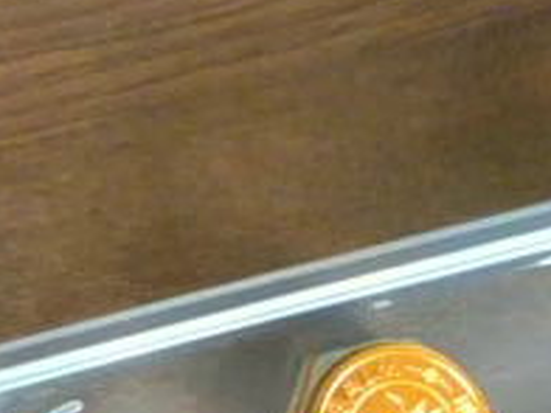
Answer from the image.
How far does the spot at 293,223 lie from the point of view of this shot? Measure in centimetres.
Answer:
25.6 cm
How far does the spot at 380,394 lie from the point of view of this shot? Measure in centimetres.
Answer:
19.5 cm
How far does the spot at 397,96 lie from the point of view of this shot? Measure in centimetres.
Answer:
26.2 cm
How far does the spot at 68,206 lie from the point of view of this shot? Measure in centimetres.
Answer:
25.4 cm
How far does the spot at 423,66 lie from the point of view of this shot? Measure in centimetres.
Answer:
26.4 cm
How far does the spot at 454,96 lie from the point of view of this shot? Measure in centimetres.
Answer:
26.3 cm
